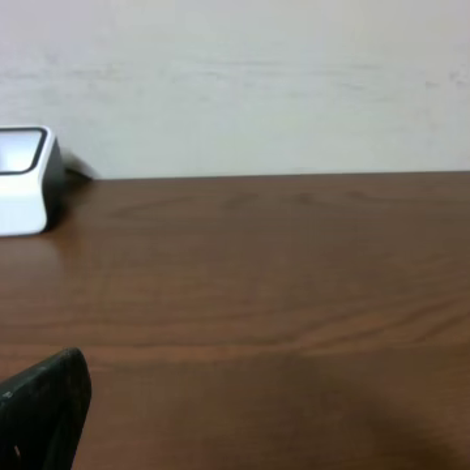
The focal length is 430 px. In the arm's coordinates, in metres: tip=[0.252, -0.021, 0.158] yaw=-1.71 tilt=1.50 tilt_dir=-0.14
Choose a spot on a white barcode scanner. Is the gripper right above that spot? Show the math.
White barcode scanner: pixel (5, 182)
Going straight down, the gripper lands: below the image
Gap right in the image ≈ -0.290 m
Gap up in the image ≈ 0.321 m
Image right, in the arm's axes = (cos(yaw), sin(yaw)) = (cos(-1.71), sin(-1.71)) = (-0.139, -0.990)
Image up, in the arm's axes = (-sin(yaw), cos(yaw)) = (0.990, -0.139)
Move = gap right * image right + gap up * image up = -0.290 * (-0.139, -0.990) + 0.321 * (0.990, -0.139) = (0.358, 0.242) m
New position = tip + move = (0.252, -0.021) + (0.358, 0.242) = (0.610, 0.221) m
Distance to move = sqrt(0.358^2 + 0.242^2) = 0.432 m
Lined up (within 0.02 m)? 0.432 >= 0.02, so no
